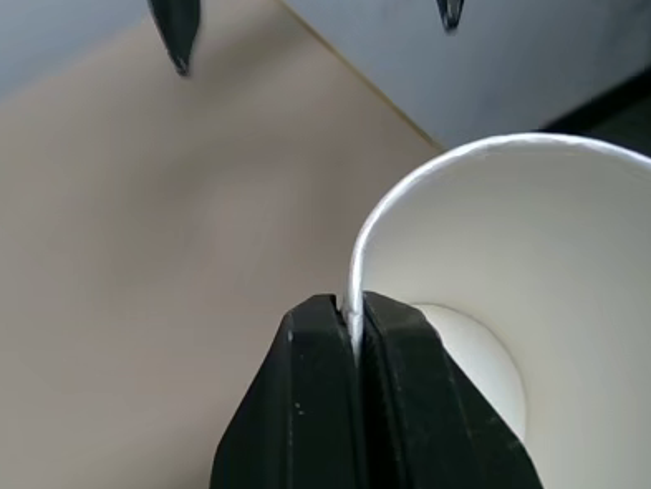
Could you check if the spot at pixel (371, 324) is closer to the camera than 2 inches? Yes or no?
No

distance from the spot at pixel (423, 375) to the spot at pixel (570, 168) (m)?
About 0.049 meters, straight-line.

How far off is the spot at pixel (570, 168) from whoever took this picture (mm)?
Around 102 millimeters.

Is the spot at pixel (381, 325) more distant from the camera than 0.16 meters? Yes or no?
No

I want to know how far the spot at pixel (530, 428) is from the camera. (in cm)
The camera is 15.3 centimeters from the spot at pixel (530, 428).

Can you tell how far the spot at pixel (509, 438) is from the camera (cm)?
Roughly 6.5 centimeters from the viewpoint.

